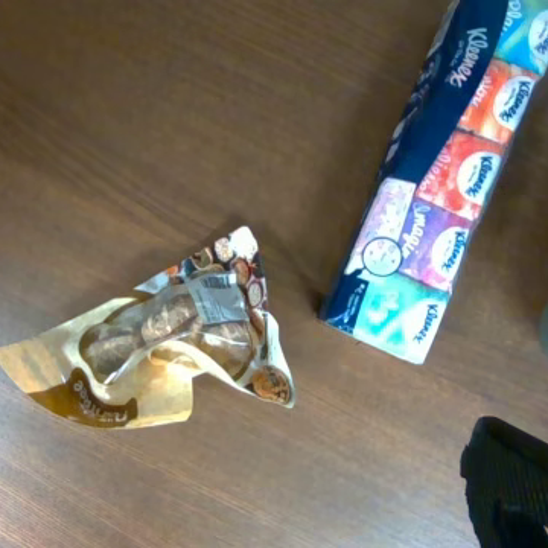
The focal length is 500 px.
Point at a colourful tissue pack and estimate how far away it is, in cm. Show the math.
Location: (498, 37)
Edges: (391, 142), (493, 185)
Span in the image = √((493 − 391)² + (185 − 142)²) = 111 px
Real span ≈ 7.5 cm
Distance from the camera = focal length × real span ÷ span in the image = 500 × 7.5 ÷ 111 = 33.8 cm
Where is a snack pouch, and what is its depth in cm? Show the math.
Location: (110, 367)
Edges: (65, 417), (269, 315)
Span in the image = √((269 − 65)² + (417 − 315)²) = 228 px
Real span ≈ 16.3 cm
Distance from the camera = focal length × real span ÷ span in the image = 500 × 16.3 ÷ 228 = 35.7 cm
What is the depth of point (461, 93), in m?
0.334
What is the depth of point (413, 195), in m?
0.339
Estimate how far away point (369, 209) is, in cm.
34.9
